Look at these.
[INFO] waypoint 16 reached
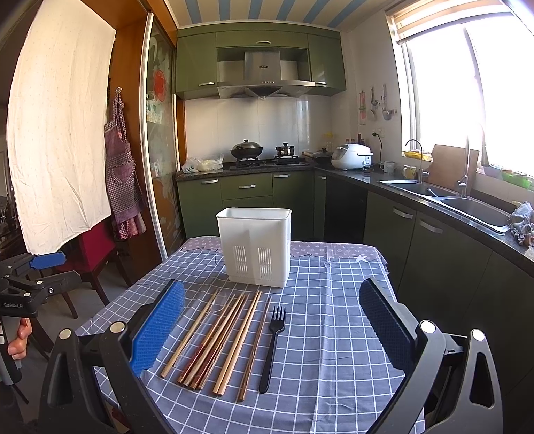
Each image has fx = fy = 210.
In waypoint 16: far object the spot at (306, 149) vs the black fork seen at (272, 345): spot at (306, 149)
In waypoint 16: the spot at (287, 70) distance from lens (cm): 208.8
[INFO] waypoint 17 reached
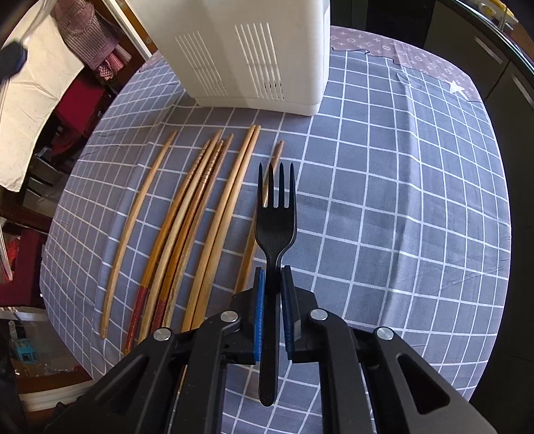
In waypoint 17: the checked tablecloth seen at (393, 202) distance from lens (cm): 14.4
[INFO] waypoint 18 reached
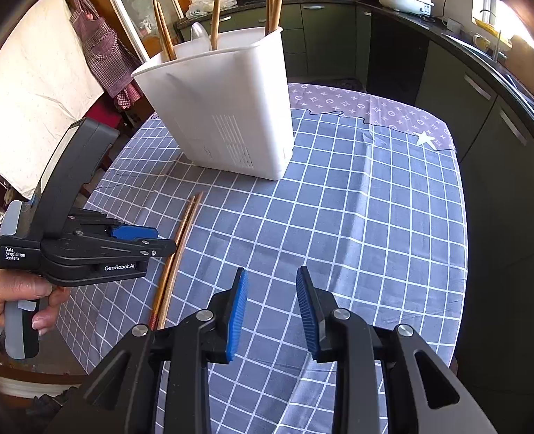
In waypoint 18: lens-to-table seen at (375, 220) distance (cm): 20.1
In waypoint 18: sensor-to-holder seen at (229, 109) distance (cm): 16.0
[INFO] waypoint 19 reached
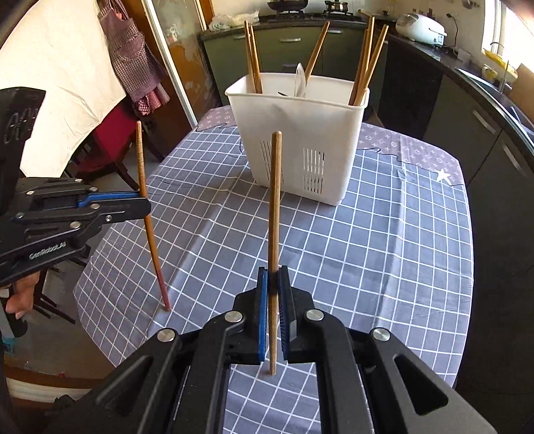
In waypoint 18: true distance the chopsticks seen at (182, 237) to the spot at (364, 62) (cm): 168.8
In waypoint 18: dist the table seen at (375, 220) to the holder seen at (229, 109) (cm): 17.5
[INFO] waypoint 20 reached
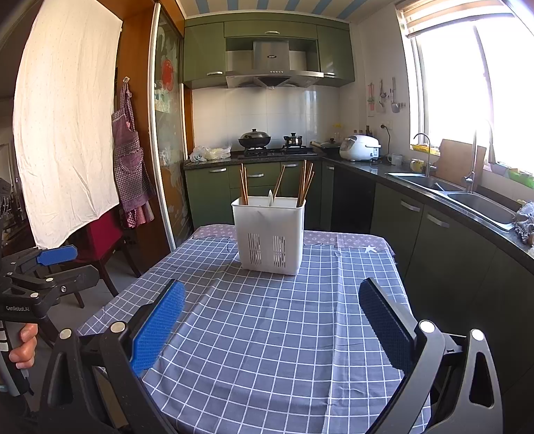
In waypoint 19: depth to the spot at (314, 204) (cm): 29.8
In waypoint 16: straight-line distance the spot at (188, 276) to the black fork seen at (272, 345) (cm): 29.1
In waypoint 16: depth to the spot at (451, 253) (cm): 55.5
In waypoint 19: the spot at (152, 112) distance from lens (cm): 118.3
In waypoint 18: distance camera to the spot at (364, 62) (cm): 115.0
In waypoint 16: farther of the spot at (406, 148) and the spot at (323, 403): spot at (406, 148)
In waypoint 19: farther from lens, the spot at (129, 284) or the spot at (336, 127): spot at (129, 284)
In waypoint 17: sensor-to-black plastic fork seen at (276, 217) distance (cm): 14.0
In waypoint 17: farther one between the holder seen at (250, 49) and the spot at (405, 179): spot at (405, 179)
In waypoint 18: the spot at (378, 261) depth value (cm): 18.3
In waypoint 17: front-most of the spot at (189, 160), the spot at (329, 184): spot at (329, 184)
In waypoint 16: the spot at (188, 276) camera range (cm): 49.5
